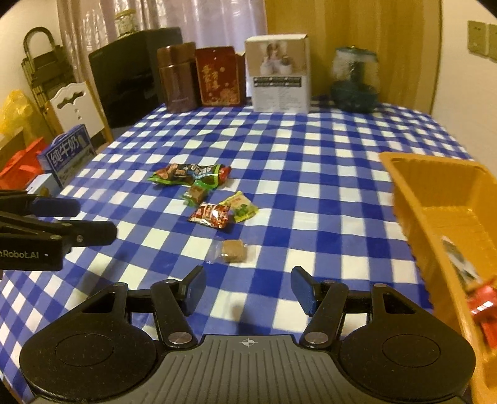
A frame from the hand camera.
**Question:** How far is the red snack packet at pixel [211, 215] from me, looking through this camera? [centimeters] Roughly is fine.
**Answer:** 26 cm

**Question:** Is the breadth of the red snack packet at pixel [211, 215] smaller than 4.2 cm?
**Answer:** yes

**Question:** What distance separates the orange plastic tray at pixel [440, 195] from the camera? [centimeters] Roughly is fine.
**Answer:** 23 cm

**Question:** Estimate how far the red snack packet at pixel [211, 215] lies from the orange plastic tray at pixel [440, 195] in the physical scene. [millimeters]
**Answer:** 299 mm

